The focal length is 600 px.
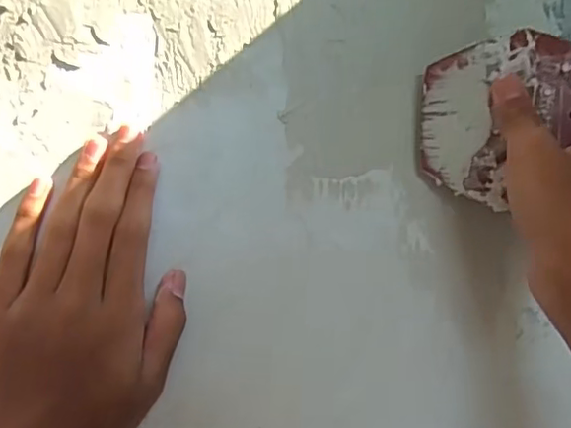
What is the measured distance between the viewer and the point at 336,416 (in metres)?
0.344

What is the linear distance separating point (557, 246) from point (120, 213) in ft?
0.682

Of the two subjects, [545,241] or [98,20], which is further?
[98,20]

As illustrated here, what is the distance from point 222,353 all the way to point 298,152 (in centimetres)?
12.1

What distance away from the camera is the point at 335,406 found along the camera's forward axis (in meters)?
0.344

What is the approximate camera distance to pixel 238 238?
0.333 m

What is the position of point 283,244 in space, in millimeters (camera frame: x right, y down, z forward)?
(-1, 17, 340)

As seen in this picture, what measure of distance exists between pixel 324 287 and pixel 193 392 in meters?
0.093

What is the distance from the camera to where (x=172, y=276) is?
31.4 centimetres

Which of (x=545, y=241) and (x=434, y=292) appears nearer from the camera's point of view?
(x=545, y=241)

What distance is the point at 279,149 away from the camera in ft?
1.123

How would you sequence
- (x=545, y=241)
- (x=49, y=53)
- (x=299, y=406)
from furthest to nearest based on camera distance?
1. (x=299, y=406)
2. (x=49, y=53)
3. (x=545, y=241)

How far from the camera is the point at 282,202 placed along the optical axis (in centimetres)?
34.1

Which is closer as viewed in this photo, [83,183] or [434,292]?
[83,183]

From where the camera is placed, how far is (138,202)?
0.993ft

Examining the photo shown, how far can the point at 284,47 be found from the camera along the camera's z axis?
34.3cm

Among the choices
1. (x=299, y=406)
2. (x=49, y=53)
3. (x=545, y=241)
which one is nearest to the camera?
(x=545, y=241)

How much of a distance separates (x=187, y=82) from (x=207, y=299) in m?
0.119

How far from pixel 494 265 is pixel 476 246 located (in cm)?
1.7

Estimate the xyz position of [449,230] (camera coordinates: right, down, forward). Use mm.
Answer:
(100, 10, 366)

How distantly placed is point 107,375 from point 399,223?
0.608 feet

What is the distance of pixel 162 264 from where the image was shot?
0.318 metres

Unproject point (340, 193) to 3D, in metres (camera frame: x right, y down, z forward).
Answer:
(0.032, -0.012, 0.351)
